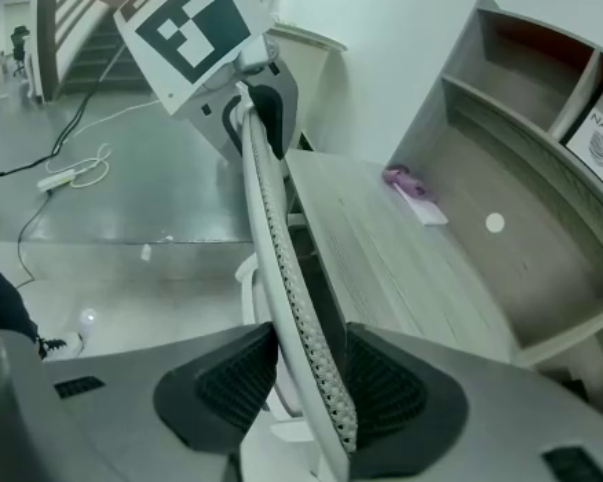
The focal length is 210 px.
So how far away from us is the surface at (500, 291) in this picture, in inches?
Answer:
16 in
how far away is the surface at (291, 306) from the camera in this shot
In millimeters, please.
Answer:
109 mm
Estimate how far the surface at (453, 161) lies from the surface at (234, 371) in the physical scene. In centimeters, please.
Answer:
70 cm
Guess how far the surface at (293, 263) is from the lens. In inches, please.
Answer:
5 in
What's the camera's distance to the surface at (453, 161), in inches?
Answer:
20 in
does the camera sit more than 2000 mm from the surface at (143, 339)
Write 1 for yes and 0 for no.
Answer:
0
